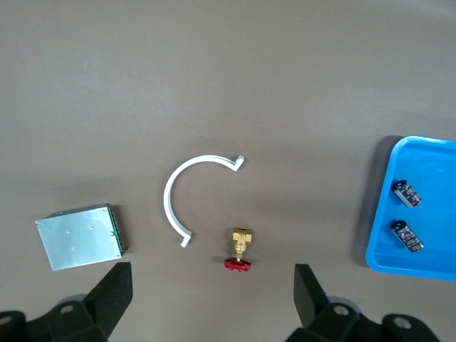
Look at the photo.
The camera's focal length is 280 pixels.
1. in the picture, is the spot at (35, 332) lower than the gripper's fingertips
yes
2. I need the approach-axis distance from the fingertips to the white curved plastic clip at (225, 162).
around 325 millimeters
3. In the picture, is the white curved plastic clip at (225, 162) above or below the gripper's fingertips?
above
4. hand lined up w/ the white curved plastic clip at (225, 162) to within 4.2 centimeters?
no
